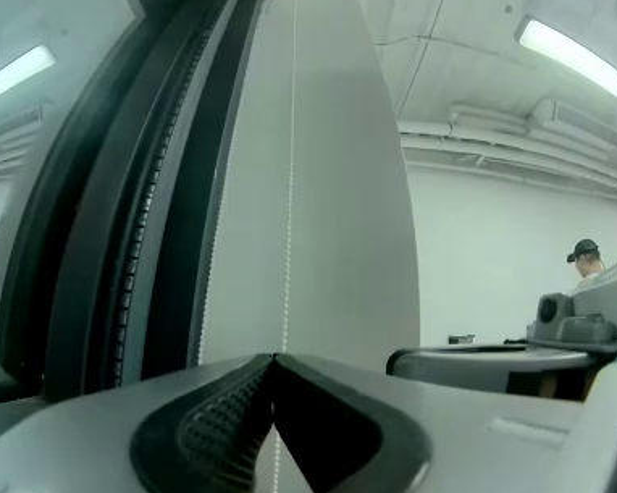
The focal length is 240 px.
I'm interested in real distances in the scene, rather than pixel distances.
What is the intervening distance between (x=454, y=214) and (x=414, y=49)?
1.404m

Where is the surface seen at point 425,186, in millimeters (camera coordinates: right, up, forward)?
(1087, 539, 2144)

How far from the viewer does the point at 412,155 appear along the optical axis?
2.076m

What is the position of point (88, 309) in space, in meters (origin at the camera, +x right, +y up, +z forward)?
(-0.185, -0.057, 0.155)

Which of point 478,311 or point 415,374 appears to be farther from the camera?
point 478,311

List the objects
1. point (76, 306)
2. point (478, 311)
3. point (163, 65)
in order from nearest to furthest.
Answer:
point (76, 306) → point (163, 65) → point (478, 311)

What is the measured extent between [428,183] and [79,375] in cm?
250.0

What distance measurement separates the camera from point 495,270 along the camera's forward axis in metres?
1.976

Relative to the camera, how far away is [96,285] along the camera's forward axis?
162 mm

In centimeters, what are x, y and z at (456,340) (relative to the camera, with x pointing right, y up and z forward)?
(119.8, -75.0, 179.3)

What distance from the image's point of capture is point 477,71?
1.478 m

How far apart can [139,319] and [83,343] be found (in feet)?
0.182

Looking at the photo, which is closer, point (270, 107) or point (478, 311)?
point (270, 107)

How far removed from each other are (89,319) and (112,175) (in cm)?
13.9

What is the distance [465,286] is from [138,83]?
2.377 meters

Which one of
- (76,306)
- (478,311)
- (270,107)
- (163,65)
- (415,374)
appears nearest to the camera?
(415,374)

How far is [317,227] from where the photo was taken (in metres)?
0.269

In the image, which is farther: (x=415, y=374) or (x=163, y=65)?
(x=163, y=65)

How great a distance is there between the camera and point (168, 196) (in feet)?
0.706

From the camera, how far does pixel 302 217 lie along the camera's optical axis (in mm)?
272

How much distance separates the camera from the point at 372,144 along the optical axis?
0.302m

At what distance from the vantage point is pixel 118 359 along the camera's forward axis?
15.3 cm

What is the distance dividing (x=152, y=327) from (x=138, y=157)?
0.552ft
